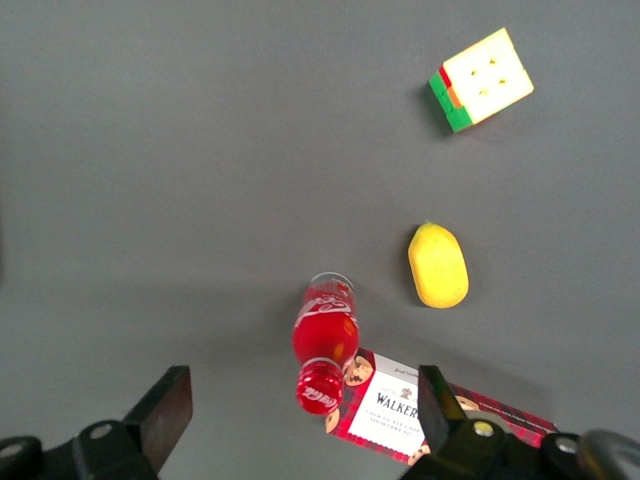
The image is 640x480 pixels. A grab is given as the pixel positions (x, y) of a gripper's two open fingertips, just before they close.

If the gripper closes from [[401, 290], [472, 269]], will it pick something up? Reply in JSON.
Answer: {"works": true}

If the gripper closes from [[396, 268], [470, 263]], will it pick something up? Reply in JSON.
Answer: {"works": true}

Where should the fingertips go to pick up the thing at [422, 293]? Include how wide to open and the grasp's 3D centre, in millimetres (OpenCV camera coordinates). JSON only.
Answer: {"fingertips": [[400, 271], [465, 254]], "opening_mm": 66, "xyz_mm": [107, 22, 382]}

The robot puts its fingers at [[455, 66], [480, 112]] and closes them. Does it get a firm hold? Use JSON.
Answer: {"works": false, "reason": "too_narrow"}

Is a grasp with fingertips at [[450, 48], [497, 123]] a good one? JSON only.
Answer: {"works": true}

